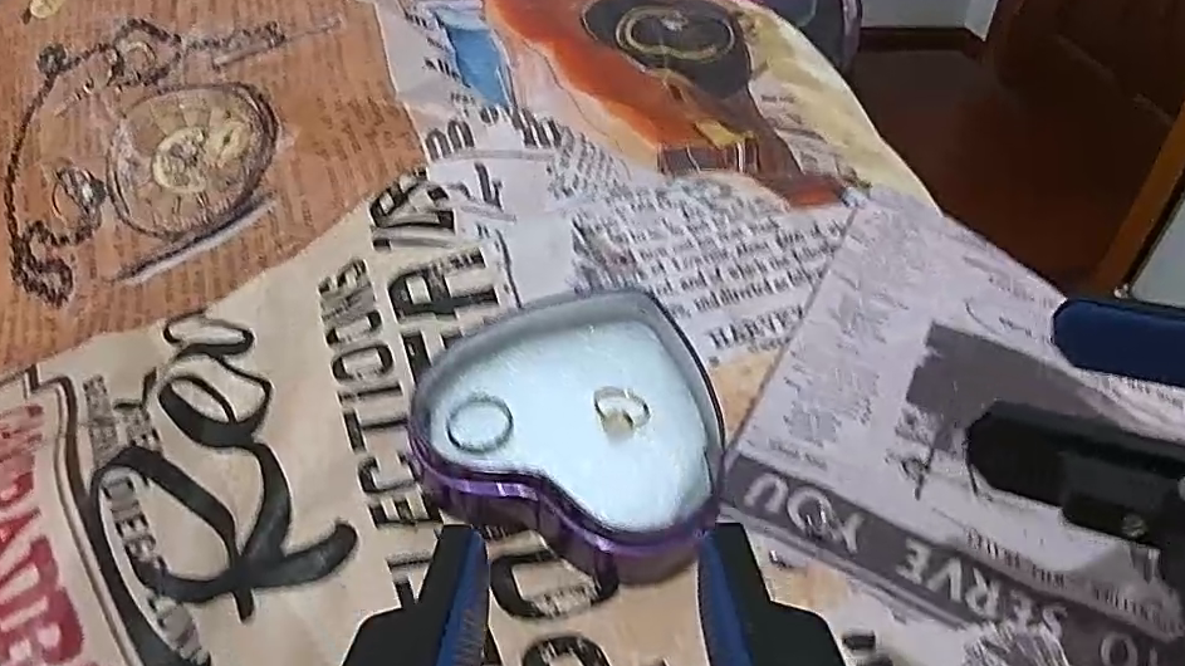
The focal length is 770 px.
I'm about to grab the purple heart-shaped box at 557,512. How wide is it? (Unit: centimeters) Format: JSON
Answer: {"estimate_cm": 10.0}
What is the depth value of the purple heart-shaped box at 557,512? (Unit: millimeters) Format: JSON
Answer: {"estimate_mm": 224}
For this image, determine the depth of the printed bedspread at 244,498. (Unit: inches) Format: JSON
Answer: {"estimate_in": 9.8}
